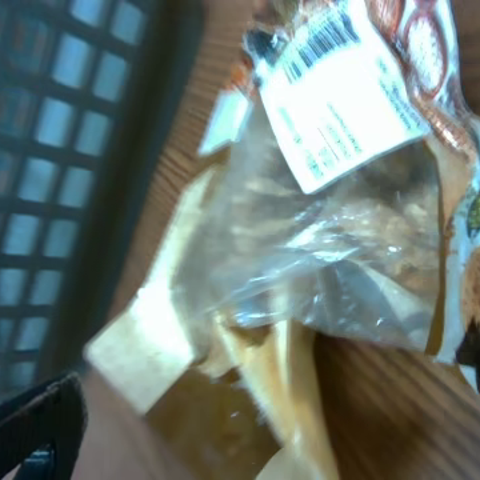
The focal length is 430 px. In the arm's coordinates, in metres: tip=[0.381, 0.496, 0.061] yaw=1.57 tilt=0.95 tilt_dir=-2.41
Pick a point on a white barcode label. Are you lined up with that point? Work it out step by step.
White barcode label: pixel (334, 87)
Where the gripper would land if lowered straight down: (430, 377)
Offset right in the image ≈ 0.005 m (as if seen from straight overhead; perspective puts the point's pixel left of the landing spot)
Offset up in the image ≈ 0.079 m
Image right, in the arm's axes = (cos(yaw), sin(yaw)) = (cos(1.57), sin(1.57)) = (0.001, 1.000)
Image up, in the arm's axes = (-sin(yaw), cos(yaw)) = (-1.000, 0.001)
Move = offset right × image right + offset up × image up = 0.005 × (0.001, 1.000) + 0.079 × (-1.000, 0.001) = (-0.079, 0.005) m
Goal = tip + move = (0.381, 0.496) + (-0.079, 0.005) = (0.302, 0.501) m
Length of the move = √((-0.079)² + 0.005²) = 0.079 m
Lined up (within 0.02 m)? 0.079 ≥ 0.02, so no
